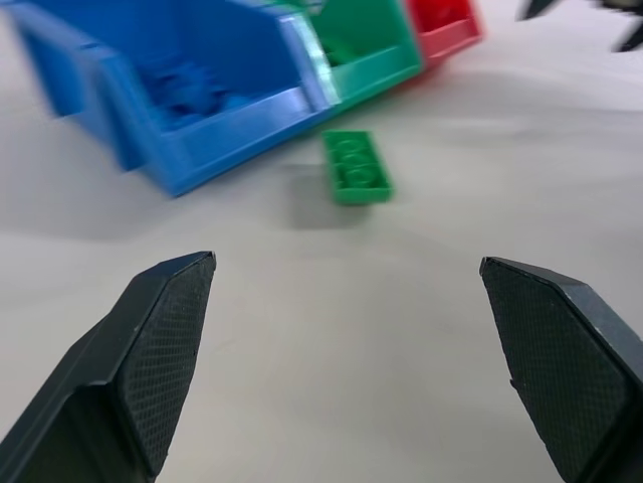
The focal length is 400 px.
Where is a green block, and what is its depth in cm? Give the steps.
Location: (360, 181)
Opposite edges: (328, 170), (382, 162)
Apparent size = √((382 − 328)² + (170 − 162)²) = 55 px
Actual size ≈ 3.1 cm
Depth = focal length × actual size ÷ apparent size = 400 × 3.1 ÷ 55 = 22.5 cm
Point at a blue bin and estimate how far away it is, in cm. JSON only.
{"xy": [191, 86], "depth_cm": 28.4}
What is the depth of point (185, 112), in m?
0.272
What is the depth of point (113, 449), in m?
0.060
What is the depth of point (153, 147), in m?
0.189
